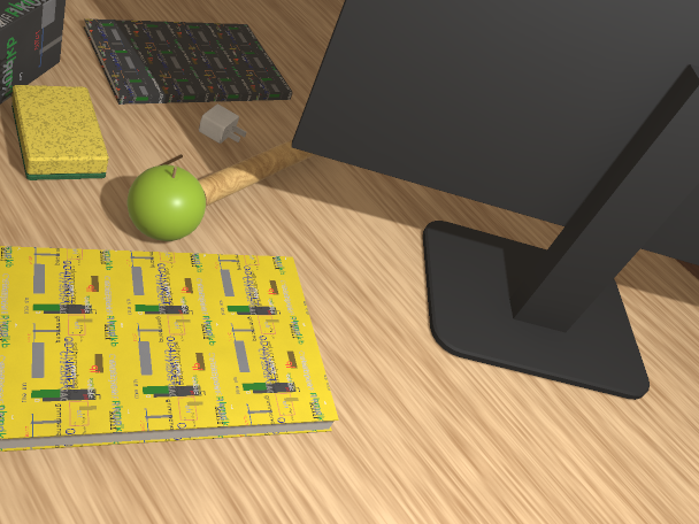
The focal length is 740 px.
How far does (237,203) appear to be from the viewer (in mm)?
693

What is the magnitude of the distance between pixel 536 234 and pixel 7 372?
55.9 cm

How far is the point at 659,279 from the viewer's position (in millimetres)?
848

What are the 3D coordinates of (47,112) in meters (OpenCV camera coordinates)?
(-0.270, -0.134, 0.651)

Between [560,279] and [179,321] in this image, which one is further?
[560,279]

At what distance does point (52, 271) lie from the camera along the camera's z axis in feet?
1.80

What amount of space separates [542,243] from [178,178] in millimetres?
415

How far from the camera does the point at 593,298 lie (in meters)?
0.68

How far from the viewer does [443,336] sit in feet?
2.15

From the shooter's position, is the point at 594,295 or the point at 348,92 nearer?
the point at 348,92

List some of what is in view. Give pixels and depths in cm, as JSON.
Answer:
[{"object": "plug", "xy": [221, 124], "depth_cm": 73.0}, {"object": "sponge", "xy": [58, 133], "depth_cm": 63.7}, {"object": "book", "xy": [151, 349], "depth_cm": 53.4}]

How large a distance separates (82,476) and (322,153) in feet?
0.98

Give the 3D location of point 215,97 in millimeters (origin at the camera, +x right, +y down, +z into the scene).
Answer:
(-143, -177, 784)

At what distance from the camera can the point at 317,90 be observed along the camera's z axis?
559mm

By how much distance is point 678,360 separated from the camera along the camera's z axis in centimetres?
76.3

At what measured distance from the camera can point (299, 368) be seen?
0.57 meters

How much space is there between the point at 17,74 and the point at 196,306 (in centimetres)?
30.1
